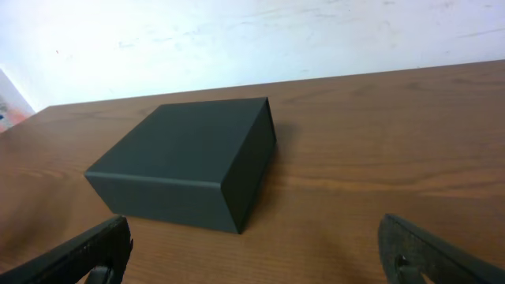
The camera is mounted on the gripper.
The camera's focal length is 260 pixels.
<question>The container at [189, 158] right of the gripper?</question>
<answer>no</answer>
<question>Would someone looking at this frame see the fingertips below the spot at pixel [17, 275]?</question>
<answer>no</answer>
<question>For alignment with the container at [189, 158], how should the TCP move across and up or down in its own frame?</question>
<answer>left by 7.2 cm; down by 7.1 cm</answer>
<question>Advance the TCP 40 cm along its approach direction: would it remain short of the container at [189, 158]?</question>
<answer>no</answer>
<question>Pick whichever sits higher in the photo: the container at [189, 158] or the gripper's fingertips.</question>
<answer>the container at [189, 158]</answer>
